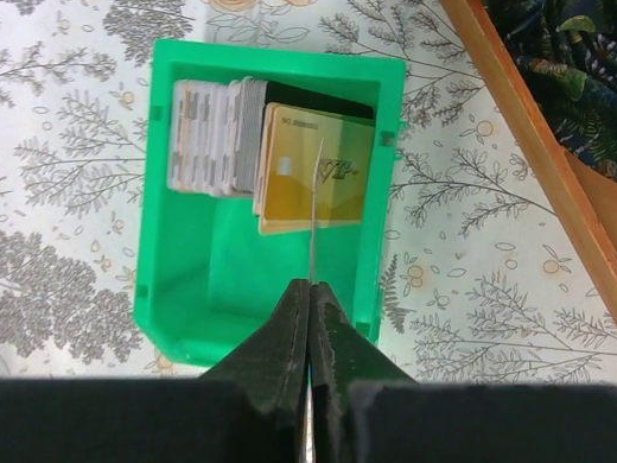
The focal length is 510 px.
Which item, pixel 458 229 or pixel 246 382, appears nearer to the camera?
pixel 246 382

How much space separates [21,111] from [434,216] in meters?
0.282

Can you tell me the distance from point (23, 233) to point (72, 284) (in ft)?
0.166

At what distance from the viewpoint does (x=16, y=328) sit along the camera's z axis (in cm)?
36.8

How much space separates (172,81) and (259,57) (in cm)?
4.5

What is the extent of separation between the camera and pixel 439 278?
1.022ft

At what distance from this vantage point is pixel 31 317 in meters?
0.364

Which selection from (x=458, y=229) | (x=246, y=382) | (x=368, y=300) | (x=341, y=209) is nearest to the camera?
(x=246, y=382)

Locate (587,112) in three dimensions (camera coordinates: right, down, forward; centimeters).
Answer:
(13.0, -5.6, 23.6)

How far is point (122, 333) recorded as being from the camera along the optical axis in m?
0.353

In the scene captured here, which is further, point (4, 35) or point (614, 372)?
point (4, 35)

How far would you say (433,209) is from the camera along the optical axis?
12.10 inches

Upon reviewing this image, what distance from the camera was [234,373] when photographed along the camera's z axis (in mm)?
81

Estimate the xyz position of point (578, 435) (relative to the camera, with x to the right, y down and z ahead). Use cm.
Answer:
(1.6, 1.2, 3.1)

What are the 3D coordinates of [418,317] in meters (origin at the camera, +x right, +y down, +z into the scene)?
(0.068, 0.053, 0.317)

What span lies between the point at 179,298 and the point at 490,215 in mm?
187

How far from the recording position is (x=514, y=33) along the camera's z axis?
0.254m

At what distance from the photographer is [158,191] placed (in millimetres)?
253

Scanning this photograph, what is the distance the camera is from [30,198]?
0.353m

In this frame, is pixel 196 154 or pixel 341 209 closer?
pixel 196 154

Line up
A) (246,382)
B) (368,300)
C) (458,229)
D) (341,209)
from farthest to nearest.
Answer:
(458,229)
(341,209)
(368,300)
(246,382)

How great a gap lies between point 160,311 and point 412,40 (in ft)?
0.684

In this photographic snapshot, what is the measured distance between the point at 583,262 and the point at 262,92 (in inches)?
8.06
